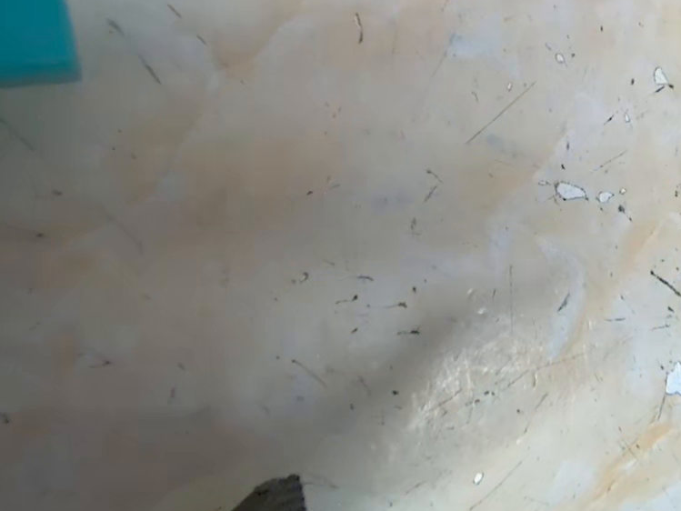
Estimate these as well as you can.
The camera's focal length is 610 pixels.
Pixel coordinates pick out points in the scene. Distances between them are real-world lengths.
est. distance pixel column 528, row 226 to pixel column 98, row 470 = 8.1 cm
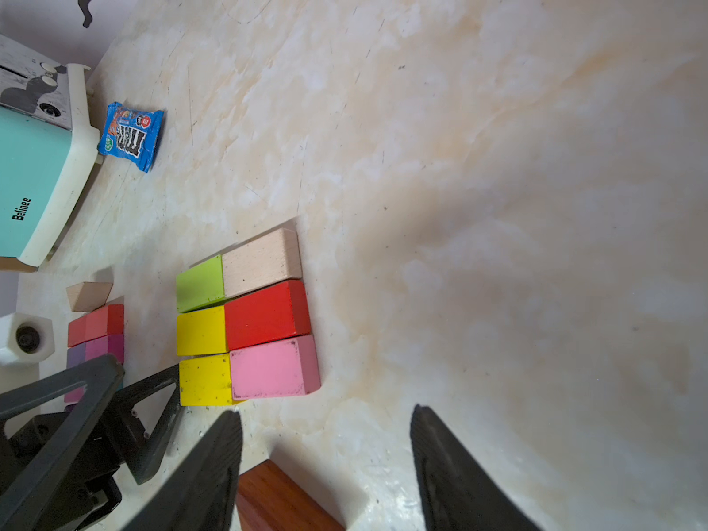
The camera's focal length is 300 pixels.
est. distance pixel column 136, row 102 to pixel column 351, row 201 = 35.4 cm
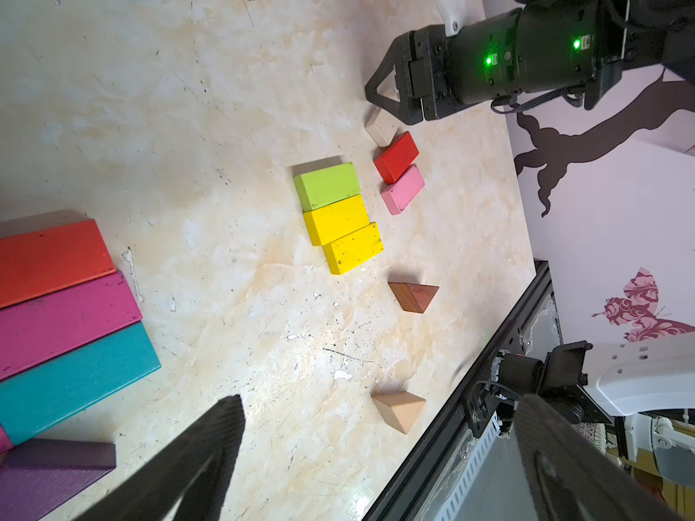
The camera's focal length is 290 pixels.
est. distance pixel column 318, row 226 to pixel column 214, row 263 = 8.3 cm
